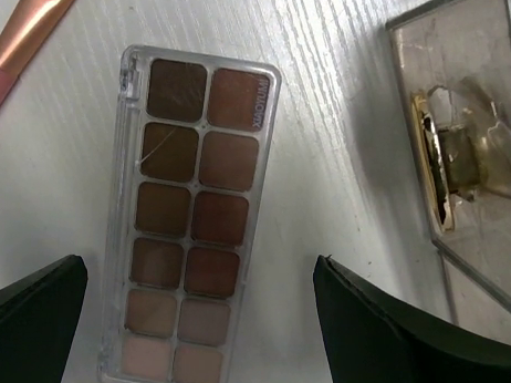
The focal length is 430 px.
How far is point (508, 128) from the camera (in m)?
0.09
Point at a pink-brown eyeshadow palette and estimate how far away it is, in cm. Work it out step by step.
Location: (196, 112)
Edge pixels: (110, 213), (253, 236)
Apparent span = √((253 - 110)² + (236 - 213)²) = 145 px
Physical span ≈ 5.4 cm
Depth = focal length × physical span / apparent span = 430 × 5.4 / 145 = 16.0 cm
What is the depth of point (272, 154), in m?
0.15
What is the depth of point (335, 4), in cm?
13.8
